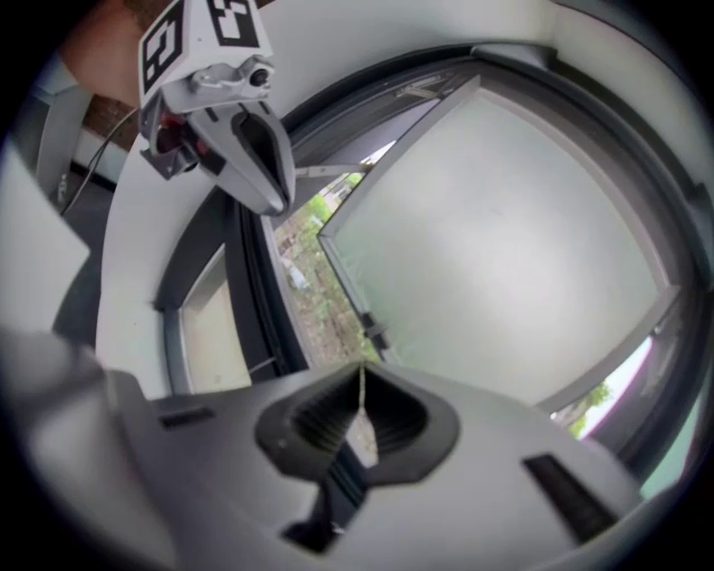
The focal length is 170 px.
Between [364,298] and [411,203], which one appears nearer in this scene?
[411,203]

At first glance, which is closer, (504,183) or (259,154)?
(259,154)

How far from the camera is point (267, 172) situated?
10.9 centimetres

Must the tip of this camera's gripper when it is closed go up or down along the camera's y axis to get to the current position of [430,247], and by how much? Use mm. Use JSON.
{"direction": "up", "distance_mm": 136}

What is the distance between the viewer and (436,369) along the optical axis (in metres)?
0.376

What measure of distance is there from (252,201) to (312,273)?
1807 mm

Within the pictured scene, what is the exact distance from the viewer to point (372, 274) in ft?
1.663

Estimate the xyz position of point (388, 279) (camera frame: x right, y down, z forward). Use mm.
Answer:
(79, -1, 473)

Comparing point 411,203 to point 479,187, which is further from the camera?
point 411,203

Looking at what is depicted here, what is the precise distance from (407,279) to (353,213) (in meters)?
0.300

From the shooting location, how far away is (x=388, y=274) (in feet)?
1.554

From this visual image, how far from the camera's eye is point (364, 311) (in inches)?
19.30

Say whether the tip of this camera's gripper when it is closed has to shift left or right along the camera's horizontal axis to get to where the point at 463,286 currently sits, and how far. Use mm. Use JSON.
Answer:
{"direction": "right", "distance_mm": 245}

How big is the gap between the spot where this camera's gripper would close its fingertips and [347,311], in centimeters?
151.2

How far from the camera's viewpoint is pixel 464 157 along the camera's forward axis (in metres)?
0.343

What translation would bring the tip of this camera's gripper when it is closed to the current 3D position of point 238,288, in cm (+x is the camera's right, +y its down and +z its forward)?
(-19.8, -3.8, 13.7)

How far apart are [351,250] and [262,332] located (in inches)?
16.09

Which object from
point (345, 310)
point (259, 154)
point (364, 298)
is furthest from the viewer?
point (345, 310)

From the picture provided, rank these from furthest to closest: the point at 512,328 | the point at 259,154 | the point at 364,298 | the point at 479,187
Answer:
the point at 364,298 → the point at 479,187 → the point at 512,328 → the point at 259,154

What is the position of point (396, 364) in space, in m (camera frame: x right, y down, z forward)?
(0.096, 0.230, 0.423)

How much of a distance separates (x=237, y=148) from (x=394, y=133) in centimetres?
54.5

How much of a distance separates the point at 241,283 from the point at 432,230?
1.414ft

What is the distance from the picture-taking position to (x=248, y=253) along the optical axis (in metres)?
0.249

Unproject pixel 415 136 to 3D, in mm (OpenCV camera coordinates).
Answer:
(163, -428, 400)

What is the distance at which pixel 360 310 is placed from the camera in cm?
49.0

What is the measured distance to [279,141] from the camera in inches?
4.73

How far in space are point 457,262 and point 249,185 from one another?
1.342 ft
